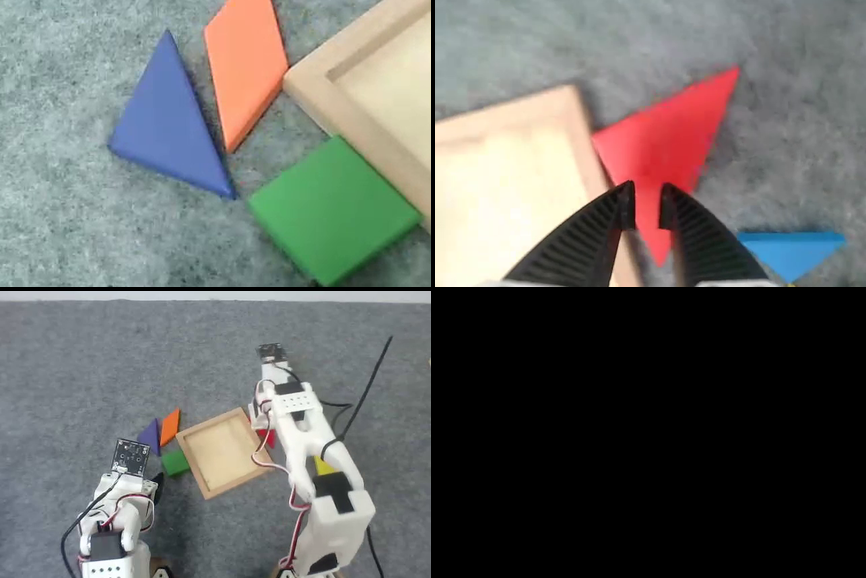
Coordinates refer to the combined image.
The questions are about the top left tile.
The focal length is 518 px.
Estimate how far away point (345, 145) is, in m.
0.159
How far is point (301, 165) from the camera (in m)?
0.159
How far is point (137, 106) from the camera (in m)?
0.178
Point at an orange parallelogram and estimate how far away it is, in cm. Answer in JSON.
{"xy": [246, 55], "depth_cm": 17.5}
